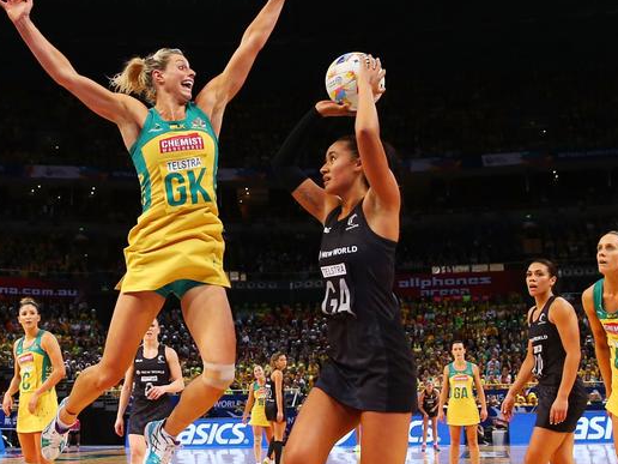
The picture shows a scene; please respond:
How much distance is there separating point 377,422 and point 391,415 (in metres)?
0.07

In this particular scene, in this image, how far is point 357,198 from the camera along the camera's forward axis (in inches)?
194

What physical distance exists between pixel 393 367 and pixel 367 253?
0.59 m

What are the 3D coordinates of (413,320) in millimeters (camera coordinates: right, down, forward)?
(4353, 3680, 37732)

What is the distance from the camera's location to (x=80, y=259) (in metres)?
42.6

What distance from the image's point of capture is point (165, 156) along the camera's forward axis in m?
5.49

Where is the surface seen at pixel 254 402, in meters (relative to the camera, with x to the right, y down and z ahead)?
(-1.15, 3.59, 19.19)

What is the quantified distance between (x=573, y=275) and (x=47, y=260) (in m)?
23.5

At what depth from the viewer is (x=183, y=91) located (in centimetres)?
574

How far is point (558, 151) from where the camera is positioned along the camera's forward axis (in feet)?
133

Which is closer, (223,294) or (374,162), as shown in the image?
(374,162)

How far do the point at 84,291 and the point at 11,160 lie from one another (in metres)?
6.78

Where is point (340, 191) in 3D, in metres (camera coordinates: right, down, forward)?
(0.17, -0.22, 4.96)

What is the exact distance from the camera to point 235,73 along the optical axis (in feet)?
20.1

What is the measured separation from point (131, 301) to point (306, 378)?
82.8ft

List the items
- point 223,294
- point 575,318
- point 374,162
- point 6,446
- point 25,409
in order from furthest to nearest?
point 6,446, point 25,409, point 575,318, point 223,294, point 374,162

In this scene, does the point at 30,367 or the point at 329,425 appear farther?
the point at 30,367

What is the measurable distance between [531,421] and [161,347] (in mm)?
16275

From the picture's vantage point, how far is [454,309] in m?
38.3

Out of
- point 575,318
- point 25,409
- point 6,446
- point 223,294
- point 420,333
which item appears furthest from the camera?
point 420,333

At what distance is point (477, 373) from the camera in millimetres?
15938

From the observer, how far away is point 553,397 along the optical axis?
7.46m

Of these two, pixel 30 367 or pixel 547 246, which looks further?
pixel 547 246
